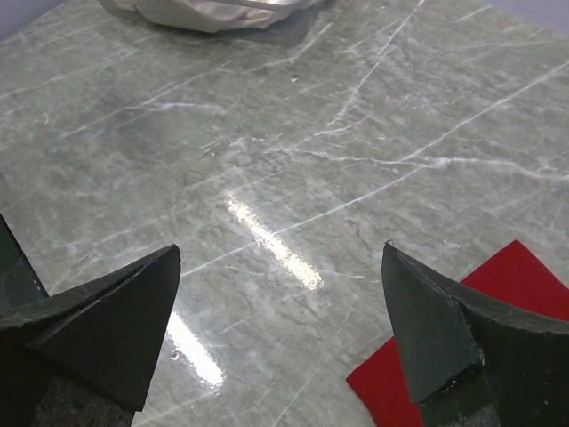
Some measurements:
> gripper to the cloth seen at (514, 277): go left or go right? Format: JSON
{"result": "right"}
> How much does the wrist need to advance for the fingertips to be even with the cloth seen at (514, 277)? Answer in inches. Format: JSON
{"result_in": 3.2}
